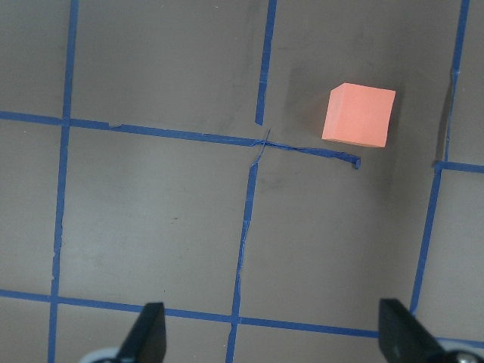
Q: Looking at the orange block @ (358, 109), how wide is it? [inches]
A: I'd estimate 2.8 inches.
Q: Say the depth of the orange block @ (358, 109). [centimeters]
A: Around 38.7 centimeters.
